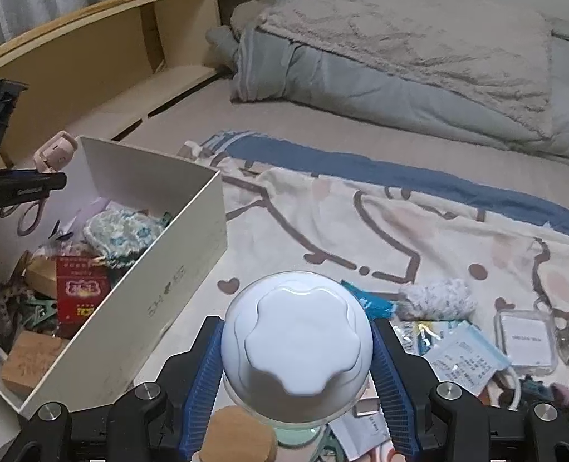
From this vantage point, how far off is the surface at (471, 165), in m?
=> I'd estimate 0.494m.
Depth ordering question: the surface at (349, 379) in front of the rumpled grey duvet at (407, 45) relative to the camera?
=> Yes
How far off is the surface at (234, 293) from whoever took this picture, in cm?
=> Estimated at 34.9cm.
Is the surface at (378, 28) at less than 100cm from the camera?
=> Yes
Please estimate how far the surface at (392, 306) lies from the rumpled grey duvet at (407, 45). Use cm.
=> I get 51.7cm.
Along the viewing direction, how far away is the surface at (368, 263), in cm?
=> Roughly 35.7cm.
